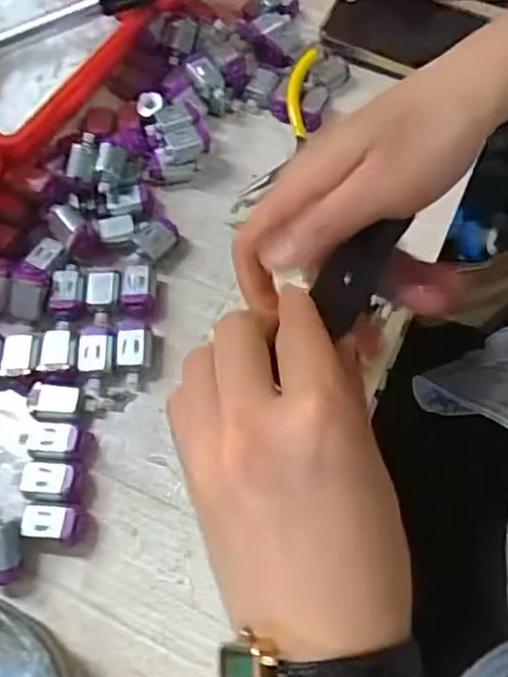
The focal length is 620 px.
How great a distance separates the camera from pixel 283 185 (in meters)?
0.26

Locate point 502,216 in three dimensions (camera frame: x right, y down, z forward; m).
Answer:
(0.331, -0.163, 0.806)

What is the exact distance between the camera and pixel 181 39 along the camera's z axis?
0.42 meters

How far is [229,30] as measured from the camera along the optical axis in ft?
1.41

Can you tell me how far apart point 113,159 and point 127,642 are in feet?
0.85

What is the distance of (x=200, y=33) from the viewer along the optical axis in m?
0.42

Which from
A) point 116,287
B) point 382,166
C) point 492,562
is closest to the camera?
point 382,166

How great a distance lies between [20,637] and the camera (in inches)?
11.55

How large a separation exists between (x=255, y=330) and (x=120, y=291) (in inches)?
6.31

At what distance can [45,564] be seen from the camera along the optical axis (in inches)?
12.15

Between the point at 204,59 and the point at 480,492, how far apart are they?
0.41m

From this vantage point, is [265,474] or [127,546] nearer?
[265,474]

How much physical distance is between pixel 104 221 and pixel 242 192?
8.7 centimetres

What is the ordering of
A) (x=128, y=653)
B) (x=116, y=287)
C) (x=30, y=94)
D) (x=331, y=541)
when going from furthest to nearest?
(x=30, y=94) → (x=116, y=287) → (x=128, y=653) → (x=331, y=541)

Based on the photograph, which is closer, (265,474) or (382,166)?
(265,474)

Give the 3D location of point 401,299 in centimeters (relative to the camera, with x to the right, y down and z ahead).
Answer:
(6.6, -1.7, 27.3)

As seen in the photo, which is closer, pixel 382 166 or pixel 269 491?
pixel 269 491

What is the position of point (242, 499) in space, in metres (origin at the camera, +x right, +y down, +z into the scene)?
(-0.003, 0.046, 0.182)

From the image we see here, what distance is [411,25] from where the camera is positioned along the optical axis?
0.46 metres

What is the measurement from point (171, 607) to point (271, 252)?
17.3 cm

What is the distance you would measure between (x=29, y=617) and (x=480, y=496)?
14.82 inches

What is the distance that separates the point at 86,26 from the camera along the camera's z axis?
39.2 centimetres

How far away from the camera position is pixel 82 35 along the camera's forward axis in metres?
0.40
